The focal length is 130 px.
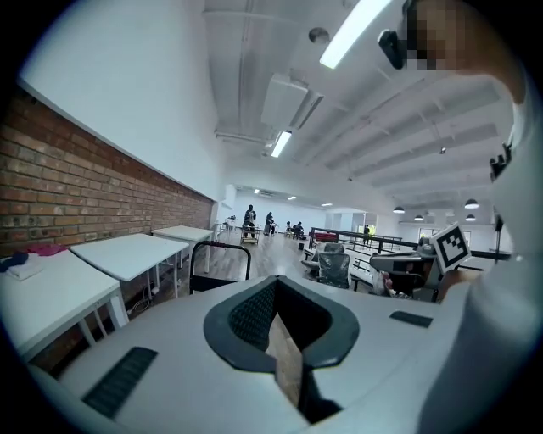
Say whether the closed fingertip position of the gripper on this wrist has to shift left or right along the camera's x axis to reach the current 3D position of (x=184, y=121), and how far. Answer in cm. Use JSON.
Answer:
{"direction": "left", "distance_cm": 109.7}

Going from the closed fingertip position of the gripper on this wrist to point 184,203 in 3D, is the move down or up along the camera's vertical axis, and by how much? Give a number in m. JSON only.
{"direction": "up", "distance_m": 0.260}

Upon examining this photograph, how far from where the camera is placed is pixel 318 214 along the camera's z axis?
218.22 inches

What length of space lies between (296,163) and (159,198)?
14.006 ft

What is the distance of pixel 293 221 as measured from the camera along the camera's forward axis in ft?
18.054

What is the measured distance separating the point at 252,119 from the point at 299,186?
267.8 centimetres

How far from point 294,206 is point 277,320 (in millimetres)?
4718

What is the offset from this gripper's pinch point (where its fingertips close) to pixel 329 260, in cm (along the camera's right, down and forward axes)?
(87.0, 66.5, 173.7)

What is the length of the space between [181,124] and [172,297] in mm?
2052

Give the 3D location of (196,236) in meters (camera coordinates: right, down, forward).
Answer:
(-0.931, 0.268, 1.404)

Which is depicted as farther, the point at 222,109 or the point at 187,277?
the point at 222,109

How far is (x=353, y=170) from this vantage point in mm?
4301

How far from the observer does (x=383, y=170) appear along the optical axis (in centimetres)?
359.5

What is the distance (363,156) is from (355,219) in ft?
8.281

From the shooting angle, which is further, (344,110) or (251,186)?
(251,186)

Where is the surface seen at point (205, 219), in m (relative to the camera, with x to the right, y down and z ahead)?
(-1.910, 0.145, 3.369)

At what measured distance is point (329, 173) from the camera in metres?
4.597

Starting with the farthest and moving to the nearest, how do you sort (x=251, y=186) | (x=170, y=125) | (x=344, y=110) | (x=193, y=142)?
(x=251, y=186)
(x=344, y=110)
(x=193, y=142)
(x=170, y=125)

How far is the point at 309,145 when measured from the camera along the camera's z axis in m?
3.458

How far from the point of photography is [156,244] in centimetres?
83.9

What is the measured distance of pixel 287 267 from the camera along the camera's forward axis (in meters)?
2.870

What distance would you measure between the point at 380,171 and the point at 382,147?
139.8 cm

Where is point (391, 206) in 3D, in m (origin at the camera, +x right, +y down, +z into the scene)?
(5.822, -0.417, 4.991)

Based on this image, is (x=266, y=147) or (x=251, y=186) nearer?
(x=266, y=147)

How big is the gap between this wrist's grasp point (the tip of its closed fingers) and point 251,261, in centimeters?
309.4

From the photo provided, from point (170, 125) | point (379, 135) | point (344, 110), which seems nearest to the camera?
point (170, 125)

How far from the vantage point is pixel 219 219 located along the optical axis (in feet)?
13.962
